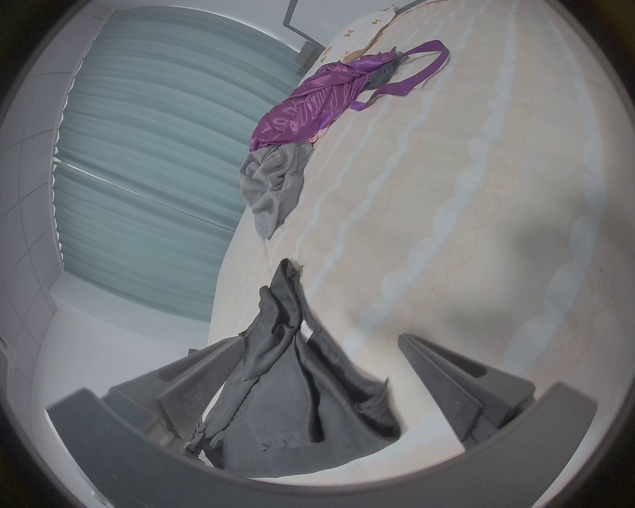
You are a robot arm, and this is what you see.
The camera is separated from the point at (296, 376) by 14.0 centimetres.
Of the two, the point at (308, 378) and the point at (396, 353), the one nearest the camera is the point at (396, 353).
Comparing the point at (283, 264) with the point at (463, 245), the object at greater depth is the point at (283, 264).
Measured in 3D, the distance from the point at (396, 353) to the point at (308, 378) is 8.7 centimetres.
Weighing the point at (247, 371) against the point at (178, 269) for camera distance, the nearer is the point at (247, 371).
